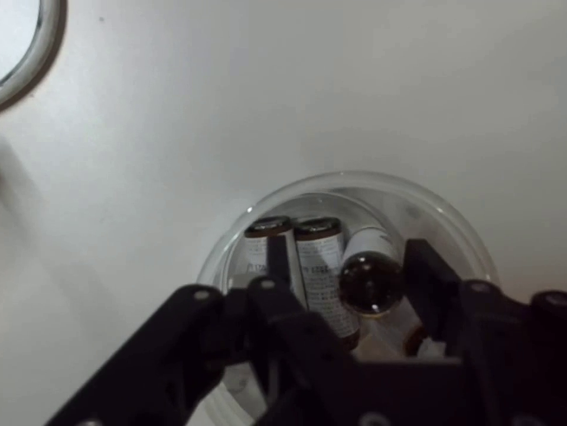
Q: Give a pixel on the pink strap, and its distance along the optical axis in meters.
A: The camera can't see the pink strap from here.
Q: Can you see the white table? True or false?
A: true
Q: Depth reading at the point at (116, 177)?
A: 0.217 metres
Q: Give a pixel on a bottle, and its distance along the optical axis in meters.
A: (371, 284), 0.181 metres
